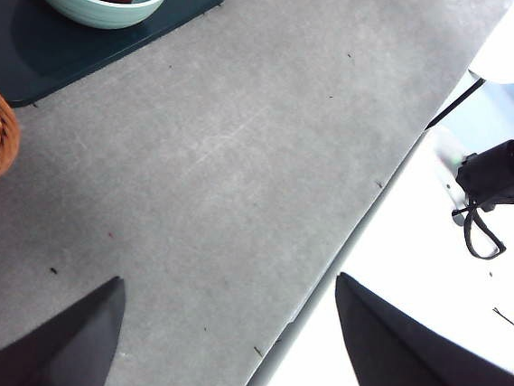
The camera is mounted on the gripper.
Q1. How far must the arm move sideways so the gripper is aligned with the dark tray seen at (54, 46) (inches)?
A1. 5.5 to the left

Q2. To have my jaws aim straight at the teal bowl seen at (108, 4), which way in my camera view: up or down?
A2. up

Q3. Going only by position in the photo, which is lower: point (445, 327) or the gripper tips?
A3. point (445, 327)

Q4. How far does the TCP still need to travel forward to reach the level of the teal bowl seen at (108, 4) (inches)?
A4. 8.5

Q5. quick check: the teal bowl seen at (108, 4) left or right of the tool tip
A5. left

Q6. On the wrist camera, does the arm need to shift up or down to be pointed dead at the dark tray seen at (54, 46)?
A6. up

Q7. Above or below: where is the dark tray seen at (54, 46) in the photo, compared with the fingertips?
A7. above

